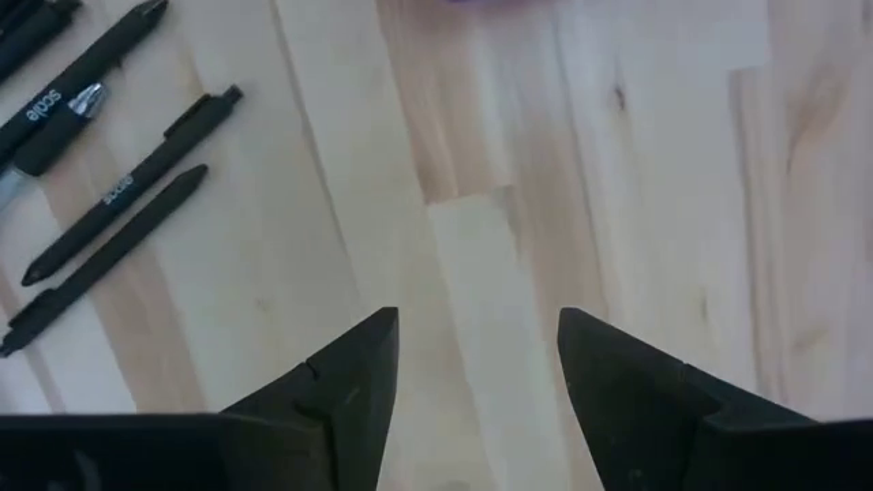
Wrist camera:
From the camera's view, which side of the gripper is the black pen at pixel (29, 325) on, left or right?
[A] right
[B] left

B

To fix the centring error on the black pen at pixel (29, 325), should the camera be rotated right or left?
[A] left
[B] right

A

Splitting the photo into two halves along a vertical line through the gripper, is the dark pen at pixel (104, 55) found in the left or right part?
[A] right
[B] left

B

